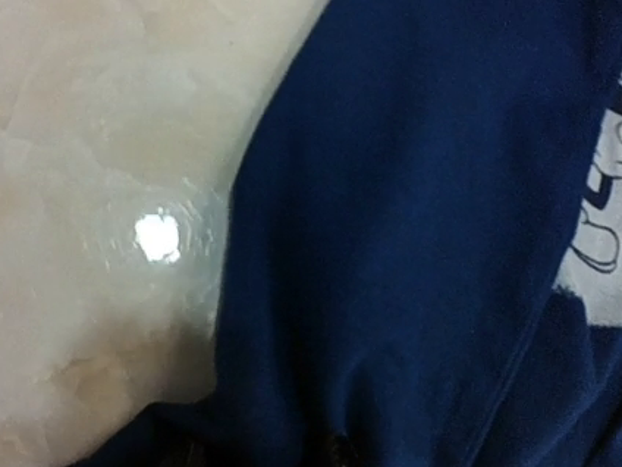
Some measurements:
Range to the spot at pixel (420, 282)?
Estimated at 11.5 centimetres.
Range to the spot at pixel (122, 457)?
Estimated at 9.3 centimetres.
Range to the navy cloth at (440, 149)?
Estimated at 12.2 centimetres.
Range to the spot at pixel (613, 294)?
Estimated at 13.4 centimetres.
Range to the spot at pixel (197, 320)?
Estimated at 10.4 centimetres.
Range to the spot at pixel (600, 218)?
Estimated at 13.7 centimetres.
